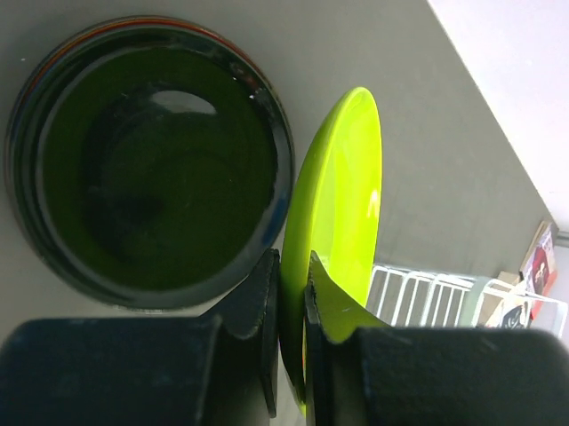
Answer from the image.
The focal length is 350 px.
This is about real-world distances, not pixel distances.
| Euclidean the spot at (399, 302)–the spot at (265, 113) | 26.7 centimeters |
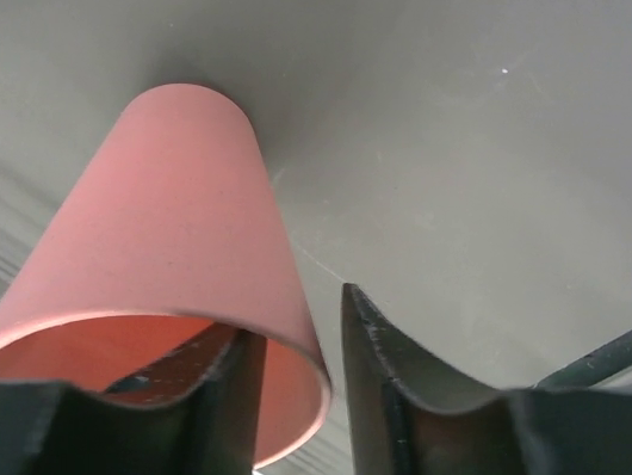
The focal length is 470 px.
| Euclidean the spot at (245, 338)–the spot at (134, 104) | 13.4 centimeters |
